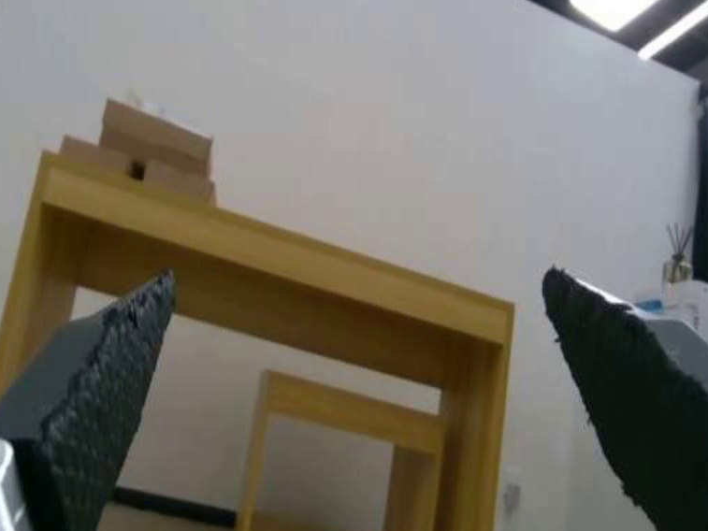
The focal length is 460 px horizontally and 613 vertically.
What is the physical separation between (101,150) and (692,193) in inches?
109.05

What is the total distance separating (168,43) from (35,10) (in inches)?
19.42

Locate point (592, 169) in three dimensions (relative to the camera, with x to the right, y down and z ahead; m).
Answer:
(1.172, -0.354, 2.318)

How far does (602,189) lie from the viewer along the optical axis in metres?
2.324

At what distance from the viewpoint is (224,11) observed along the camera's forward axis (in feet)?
6.171

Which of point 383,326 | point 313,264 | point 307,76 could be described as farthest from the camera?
point 307,76

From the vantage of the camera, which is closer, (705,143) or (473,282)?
(473,282)

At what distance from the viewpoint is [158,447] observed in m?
1.619

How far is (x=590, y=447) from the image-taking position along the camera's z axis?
2122 millimetres

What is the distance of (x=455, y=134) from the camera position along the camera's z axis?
212.4 centimetres

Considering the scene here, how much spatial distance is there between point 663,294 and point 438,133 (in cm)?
100.6

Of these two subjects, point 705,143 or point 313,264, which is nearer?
point 313,264

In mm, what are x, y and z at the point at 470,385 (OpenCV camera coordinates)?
(376, 292, 1479)

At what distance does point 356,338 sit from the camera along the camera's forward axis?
157.4 centimetres

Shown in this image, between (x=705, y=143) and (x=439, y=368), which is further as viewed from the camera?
(x=705, y=143)

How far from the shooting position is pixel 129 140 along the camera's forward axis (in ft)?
3.895

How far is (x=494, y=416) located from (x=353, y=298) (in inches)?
19.26

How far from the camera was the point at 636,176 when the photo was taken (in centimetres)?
239.1

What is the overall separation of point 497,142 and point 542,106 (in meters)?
0.303

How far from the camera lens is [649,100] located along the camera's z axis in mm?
2469

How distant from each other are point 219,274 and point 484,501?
37.35 inches

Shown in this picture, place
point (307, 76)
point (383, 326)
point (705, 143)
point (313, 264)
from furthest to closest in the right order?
point (705, 143), point (307, 76), point (383, 326), point (313, 264)

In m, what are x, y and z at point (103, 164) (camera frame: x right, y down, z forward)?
(-0.662, -0.201, 1.156)
